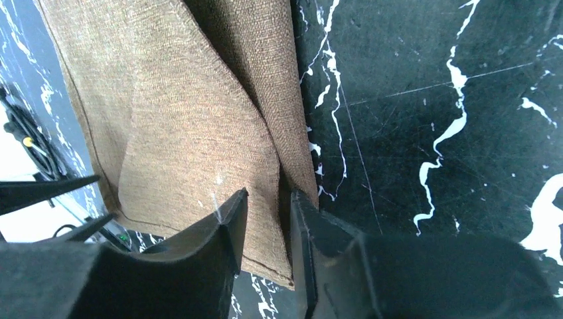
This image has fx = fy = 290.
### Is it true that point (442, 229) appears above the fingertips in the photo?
no

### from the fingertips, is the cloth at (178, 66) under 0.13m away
yes

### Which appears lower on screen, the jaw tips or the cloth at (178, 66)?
the jaw tips

